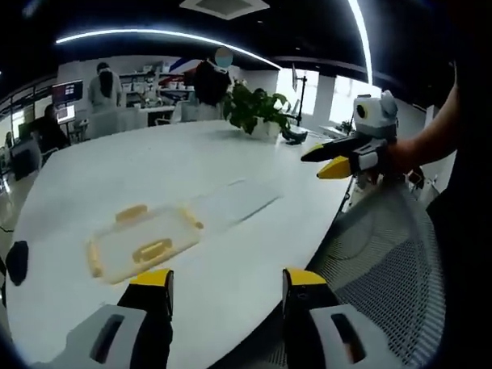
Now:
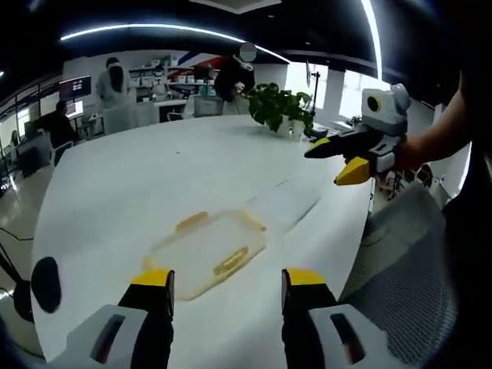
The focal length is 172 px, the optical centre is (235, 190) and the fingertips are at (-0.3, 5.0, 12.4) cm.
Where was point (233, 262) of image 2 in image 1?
[153, 252]
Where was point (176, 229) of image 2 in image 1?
[116, 219]
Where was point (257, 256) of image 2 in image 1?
[188, 249]
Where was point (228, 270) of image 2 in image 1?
[150, 259]
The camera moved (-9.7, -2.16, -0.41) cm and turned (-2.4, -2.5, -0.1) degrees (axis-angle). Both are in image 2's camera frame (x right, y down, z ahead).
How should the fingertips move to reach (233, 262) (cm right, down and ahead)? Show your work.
Same point in image 1: (153, 252)
Lens distortion: too large to triangulate
Estimated depth: about 21.2 cm
Right of the camera: about -0.3 cm
Down from the camera: about 9.5 cm
Offset = (right, down, depth) - fingertips = (-0.3, 9.5, 21.2) - (-0.3, 5.0, 12.4) = (0.0, 4.5, 8.8) cm
Between the fingers? no
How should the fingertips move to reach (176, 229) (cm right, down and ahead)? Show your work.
Same point in image 1: (116, 219)
Lens distortion: too large to triangulate
Estimated depth: about 25.2 cm
Right of the camera: about -9.2 cm
Down from the camera: about 6.1 cm
Offset = (right, down, depth) - fingertips = (-9.2, 6.1, 25.2) - (-0.3, 5.0, 12.4) = (-8.9, 1.1, 12.8) cm
Between the fingers? no
